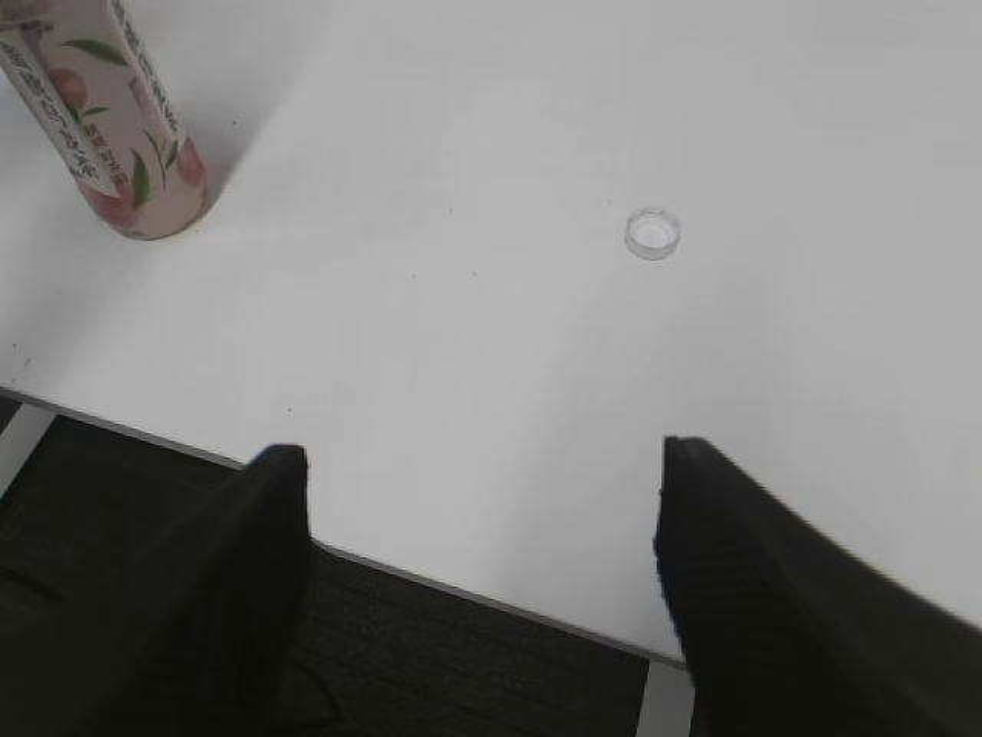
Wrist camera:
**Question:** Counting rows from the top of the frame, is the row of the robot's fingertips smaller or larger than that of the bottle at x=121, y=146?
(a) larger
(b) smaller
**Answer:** a

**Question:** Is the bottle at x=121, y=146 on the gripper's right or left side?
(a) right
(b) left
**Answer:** b

